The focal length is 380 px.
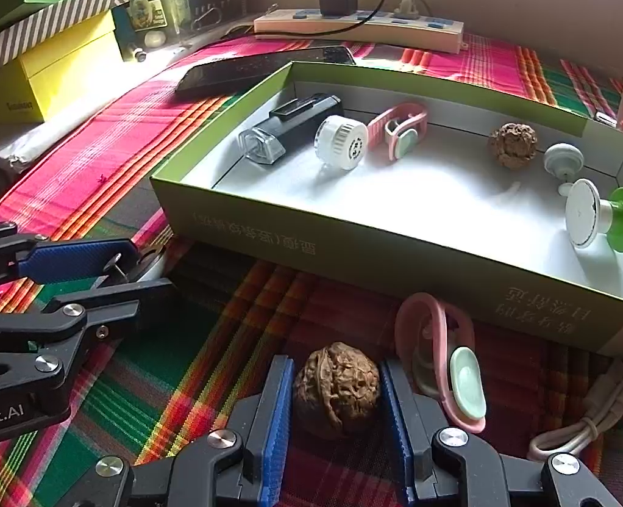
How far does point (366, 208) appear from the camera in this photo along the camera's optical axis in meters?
0.18

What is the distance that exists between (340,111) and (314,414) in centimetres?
18.6

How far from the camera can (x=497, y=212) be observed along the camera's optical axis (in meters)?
0.17

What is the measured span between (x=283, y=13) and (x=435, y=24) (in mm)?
200

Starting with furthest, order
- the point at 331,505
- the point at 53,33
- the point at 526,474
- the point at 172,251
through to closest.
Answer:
the point at 53,33, the point at 172,251, the point at 331,505, the point at 526,474

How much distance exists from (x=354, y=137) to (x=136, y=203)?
0.13 metres

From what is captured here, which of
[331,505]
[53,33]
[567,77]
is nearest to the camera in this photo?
[331,505]

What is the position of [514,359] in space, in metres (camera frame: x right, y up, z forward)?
(0.076, -0.039, 0.122)

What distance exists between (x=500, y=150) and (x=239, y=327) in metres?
0.16

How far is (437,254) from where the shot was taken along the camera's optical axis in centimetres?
11.7

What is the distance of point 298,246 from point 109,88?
0.40 meters

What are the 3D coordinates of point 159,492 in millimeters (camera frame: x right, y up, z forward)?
(-33, -49, 63)

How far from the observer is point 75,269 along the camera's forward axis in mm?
145

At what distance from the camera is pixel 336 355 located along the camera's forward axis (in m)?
0.11

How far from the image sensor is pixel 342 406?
0.10 meters

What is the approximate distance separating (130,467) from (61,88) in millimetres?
461

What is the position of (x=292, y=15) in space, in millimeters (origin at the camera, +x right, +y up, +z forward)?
(-28, 306, 414)

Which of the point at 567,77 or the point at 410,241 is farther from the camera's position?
the point at 567,77

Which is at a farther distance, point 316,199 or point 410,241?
point 316,199

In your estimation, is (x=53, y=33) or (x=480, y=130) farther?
(x=53, y=33)

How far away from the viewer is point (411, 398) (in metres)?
0.09

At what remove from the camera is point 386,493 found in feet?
0.32

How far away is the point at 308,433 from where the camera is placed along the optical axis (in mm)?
114
